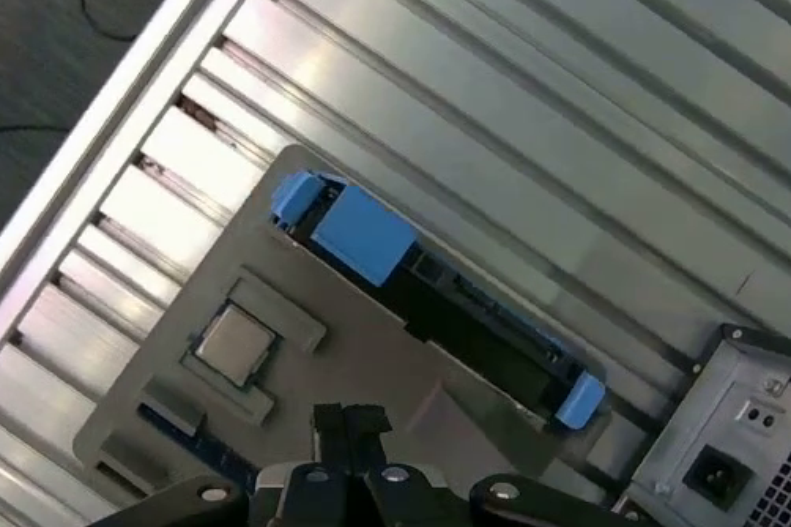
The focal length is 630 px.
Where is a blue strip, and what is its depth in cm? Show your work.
Position in the image: (586, 392)
Edges: (567, 425), (596, 379)
Apparent size = sqrt((596 - 567)^2 + (425 - 379)^2) = 54 px
Actual size: about 1.6 cm
Depth = focal length * actual size / apparent size = 630 * 1.6 / 54 = 18.7 cm
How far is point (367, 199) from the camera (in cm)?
18.9
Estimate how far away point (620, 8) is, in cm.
35.4
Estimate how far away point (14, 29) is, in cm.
119.2
